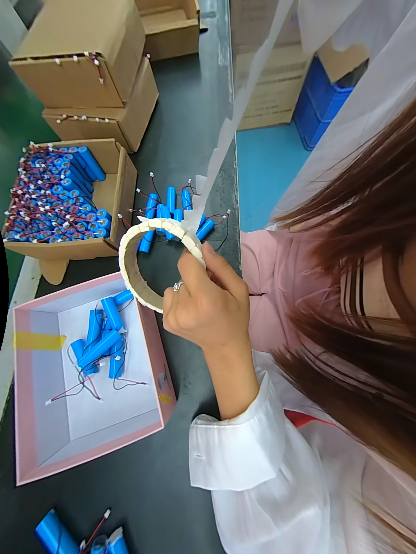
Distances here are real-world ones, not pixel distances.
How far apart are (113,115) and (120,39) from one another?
0.282 ft

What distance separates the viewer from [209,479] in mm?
157

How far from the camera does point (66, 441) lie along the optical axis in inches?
7.81

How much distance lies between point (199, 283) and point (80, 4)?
0.484 meters

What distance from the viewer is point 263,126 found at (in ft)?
4.589

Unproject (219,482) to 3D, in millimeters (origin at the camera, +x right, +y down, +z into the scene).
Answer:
(10, 179, 153)

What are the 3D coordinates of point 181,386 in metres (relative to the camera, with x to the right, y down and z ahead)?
(-0.033, 0.137, 0.219)

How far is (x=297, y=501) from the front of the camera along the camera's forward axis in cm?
14.1

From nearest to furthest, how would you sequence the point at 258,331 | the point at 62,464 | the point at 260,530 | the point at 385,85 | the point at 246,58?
the point at 260,530 < the point at 62,464 < the point at 385,85 < the point at 258,331 < the point at 246,58

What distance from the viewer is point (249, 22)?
88.3cm

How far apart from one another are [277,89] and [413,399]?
176.1 cm

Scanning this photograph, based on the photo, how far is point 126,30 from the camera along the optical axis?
9.86 inches

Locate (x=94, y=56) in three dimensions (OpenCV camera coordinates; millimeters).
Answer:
(-143, -277, 220)

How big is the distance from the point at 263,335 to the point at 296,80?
1.682 metres

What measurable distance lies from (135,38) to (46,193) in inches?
11.19

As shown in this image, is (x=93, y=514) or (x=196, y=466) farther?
(x=93, y=514)

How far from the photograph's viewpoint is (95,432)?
205 millimetres

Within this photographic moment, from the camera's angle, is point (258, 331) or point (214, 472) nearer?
point (214, 472)

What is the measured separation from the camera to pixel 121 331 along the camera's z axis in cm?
22.5

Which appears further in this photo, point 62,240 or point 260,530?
point 62,240

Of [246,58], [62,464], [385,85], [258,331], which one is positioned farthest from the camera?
[246,58]

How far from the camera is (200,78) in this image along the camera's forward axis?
0.386m

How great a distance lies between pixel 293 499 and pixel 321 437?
0.087 metres
